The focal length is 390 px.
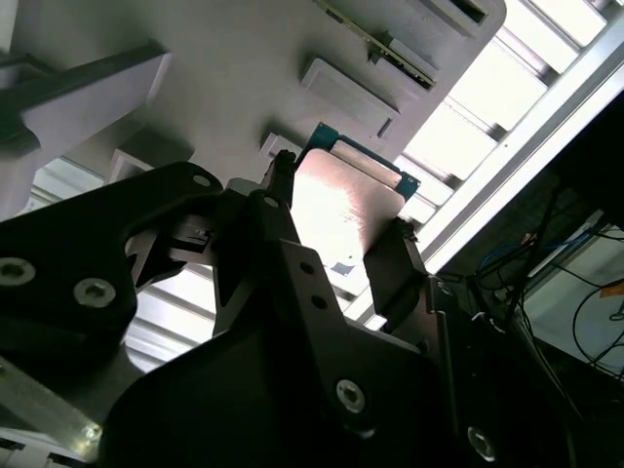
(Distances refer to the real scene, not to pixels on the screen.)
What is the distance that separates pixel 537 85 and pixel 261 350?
232mm

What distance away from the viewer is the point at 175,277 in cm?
30.3

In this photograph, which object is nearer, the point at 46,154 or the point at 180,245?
the point at 180,245

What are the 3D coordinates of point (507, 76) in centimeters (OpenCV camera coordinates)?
(11.3, -8.9, 22.0)

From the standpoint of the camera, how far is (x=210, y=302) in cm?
31.7

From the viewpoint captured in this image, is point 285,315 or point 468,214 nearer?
point 285,315

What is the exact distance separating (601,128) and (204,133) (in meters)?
1.16

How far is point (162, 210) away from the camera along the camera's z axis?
0.09m

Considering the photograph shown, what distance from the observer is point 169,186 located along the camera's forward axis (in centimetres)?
9.8

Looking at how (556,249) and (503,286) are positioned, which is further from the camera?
(503,286)

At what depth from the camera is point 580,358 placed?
4.468 feet

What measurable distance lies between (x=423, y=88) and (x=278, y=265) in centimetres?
15.4

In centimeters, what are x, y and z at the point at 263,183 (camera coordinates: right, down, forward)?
(-1.6, -1.7, 13.6)

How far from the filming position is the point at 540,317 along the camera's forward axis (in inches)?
49.51

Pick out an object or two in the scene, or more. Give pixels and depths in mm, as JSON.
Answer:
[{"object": "cpu", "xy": [343, 195], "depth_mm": 145}, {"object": "fixture", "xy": [245, 58], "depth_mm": 211}]

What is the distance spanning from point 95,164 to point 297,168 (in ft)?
0.58

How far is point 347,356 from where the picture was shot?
0.227ft

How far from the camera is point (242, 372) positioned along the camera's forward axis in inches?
2.63
